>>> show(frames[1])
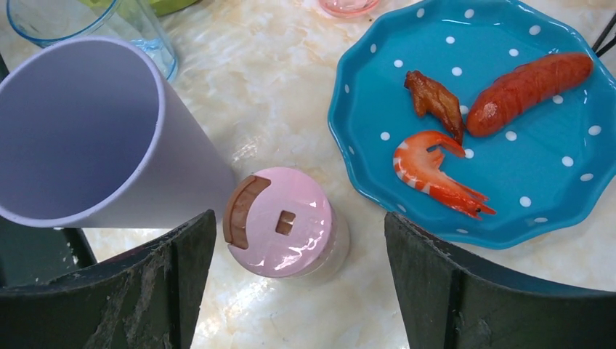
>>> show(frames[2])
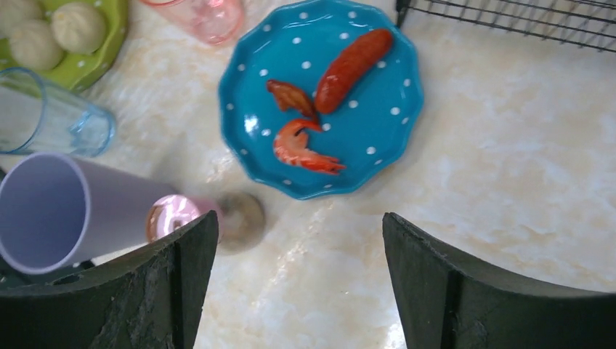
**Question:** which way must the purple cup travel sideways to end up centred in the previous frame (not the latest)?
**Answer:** right

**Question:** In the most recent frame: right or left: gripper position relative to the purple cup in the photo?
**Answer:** right

